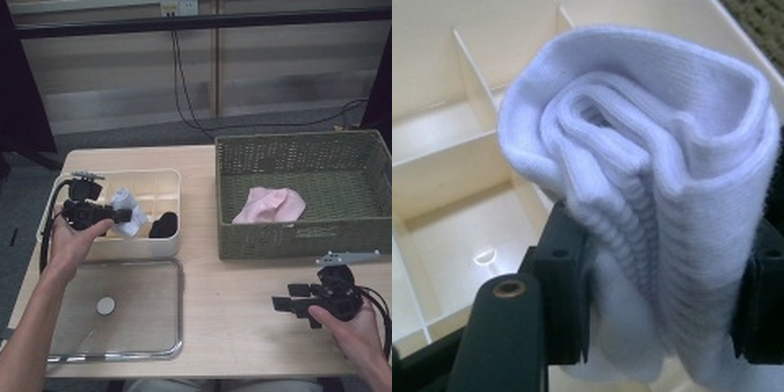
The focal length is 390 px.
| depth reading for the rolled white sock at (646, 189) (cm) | 8.0 |
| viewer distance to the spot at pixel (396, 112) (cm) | 21.8 |
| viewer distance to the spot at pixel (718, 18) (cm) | 18.9 |
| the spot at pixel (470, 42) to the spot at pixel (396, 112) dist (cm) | 5.6 |
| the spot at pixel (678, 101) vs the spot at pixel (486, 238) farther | spot at pixel (486, 238) |
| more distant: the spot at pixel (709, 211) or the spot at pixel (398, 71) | spot at pixel (398, 71) |
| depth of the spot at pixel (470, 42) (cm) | 20.5 |
